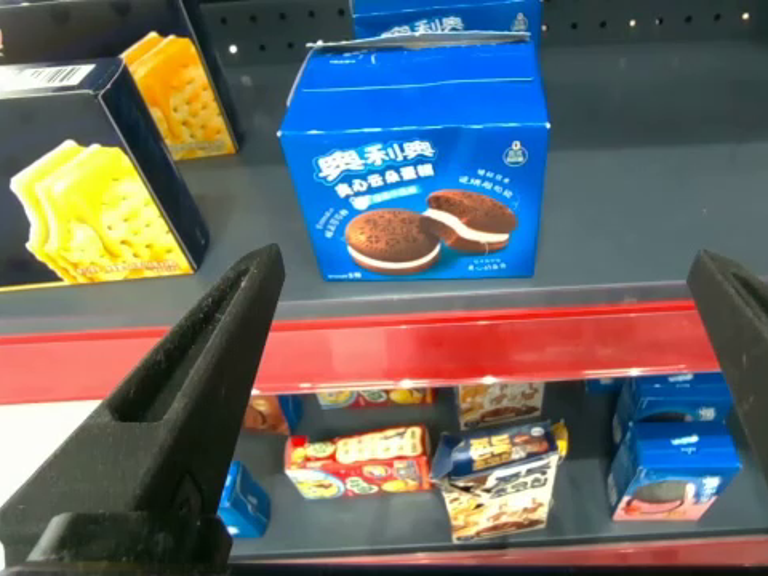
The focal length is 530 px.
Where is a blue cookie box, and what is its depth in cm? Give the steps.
Pixel: (421, 117)
Edges: (287, 160), (546, 154)
Span in the image = sqrt((546 - 287)^2 + (160 - 154)^2) = 259 px
Actual span: about 11.3 cm
Distance = focal length * actual span / span in the image = 530 * 11.3 / 259 = 23.1 cm
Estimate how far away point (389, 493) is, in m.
0.63
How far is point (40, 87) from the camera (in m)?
0.22
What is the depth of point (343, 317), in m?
0.28
